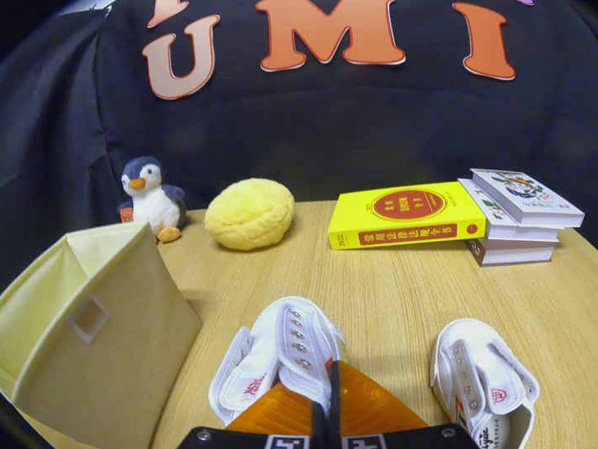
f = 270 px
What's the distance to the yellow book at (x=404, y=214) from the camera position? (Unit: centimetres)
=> roughly 45.4 centimetres
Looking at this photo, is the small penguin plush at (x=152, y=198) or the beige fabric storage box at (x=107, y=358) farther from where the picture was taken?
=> the small penguin plush
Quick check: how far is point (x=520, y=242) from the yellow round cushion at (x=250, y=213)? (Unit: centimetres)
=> roughly 47.0 centimetres
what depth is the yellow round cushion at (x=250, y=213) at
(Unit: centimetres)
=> roughly 46.9 centimetres
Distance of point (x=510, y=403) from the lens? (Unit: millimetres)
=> roughly 104 millimetres
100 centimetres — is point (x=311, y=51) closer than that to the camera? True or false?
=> true
